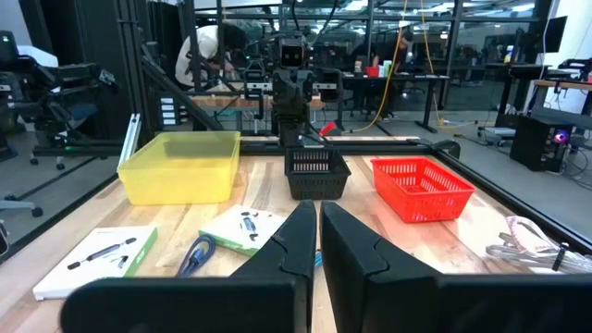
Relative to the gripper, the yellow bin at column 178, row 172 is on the left.
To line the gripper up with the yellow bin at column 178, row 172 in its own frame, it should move 198 mm to the left and 126 mm down.
